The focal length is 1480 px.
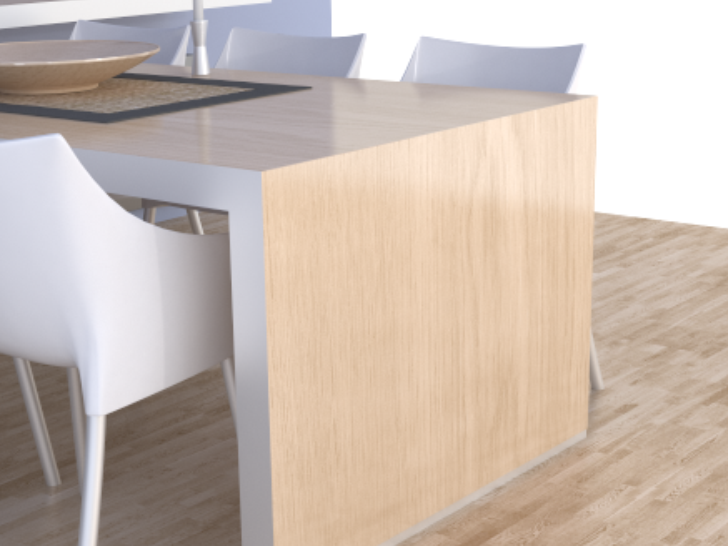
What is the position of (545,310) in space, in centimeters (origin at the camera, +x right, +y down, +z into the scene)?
(36, 7, 290)

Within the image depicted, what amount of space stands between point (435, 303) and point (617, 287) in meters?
1.84

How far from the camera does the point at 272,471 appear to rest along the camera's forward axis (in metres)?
2.29

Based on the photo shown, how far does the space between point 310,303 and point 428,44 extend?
1307 mm

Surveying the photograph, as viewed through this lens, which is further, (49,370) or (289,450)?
(49,370)

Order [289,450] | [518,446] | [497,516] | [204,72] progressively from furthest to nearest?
[204,72] → [518,446] → [497,516] → [289,450]

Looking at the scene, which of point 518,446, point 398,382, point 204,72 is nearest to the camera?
point 398,382

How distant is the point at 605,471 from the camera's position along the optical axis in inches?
115

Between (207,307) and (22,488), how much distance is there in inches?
30.1

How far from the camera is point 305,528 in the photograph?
2.38m

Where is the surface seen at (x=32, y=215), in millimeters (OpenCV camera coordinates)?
(-481, -83, 2133)

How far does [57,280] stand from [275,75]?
4.35 ft

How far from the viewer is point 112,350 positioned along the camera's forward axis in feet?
7.23

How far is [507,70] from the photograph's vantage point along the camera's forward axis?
339cm

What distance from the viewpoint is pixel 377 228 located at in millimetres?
2427

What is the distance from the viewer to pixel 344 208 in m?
2.35

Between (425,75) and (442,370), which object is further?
(425,75)

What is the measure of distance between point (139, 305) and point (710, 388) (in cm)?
166

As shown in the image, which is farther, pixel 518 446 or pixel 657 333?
pixel 657 333

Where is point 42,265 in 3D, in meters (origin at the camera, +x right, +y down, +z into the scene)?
(-0.47, -0.01, 2.16)

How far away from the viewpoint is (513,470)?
2.90 metres

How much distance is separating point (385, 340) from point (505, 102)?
633 mm

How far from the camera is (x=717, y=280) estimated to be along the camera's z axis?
14.4 ft
